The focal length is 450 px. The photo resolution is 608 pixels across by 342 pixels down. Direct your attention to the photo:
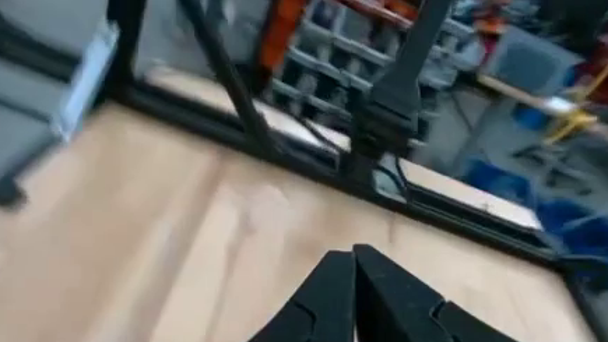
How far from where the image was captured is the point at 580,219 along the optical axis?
2.52 metres

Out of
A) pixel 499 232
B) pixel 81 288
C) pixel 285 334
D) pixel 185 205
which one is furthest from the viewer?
pixel 499 232

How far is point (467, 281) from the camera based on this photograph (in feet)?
1.94

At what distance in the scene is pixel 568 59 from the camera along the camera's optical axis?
6.520ft

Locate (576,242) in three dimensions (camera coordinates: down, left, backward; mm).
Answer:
(378, -1441, -2357)

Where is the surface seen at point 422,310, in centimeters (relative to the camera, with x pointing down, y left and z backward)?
(2.2, -1.8, -6.9)

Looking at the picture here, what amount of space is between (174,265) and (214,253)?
1.80 inches

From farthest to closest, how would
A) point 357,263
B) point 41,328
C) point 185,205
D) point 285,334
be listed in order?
point 185,205 > point 41,328 > point 357,263 > point 285,334

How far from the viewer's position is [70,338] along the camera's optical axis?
0.34 metres

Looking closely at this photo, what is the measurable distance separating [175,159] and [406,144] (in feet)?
0.99

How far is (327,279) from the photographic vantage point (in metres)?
0.08

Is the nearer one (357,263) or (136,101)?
(357,263)

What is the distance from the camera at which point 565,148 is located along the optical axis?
3.77 m

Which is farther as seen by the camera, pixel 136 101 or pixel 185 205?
pixel 136 101

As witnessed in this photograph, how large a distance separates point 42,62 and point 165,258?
360 mm

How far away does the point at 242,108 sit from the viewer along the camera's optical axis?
0.61 m

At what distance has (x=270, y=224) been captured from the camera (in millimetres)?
539

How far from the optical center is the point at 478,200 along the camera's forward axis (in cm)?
76.7

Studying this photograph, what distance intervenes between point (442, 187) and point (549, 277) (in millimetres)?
213

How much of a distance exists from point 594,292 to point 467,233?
0.697ft

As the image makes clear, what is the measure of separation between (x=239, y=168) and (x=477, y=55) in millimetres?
1742

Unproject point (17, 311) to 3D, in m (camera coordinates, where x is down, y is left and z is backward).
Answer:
(0.108, 0.219, -0.342)

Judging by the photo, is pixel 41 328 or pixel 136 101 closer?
pixel 41 328
